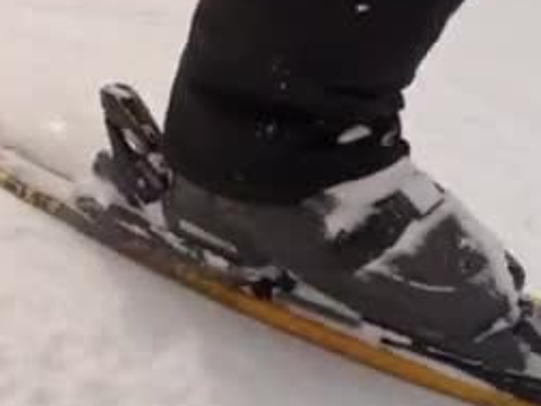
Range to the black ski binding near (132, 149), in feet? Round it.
About 4 feet
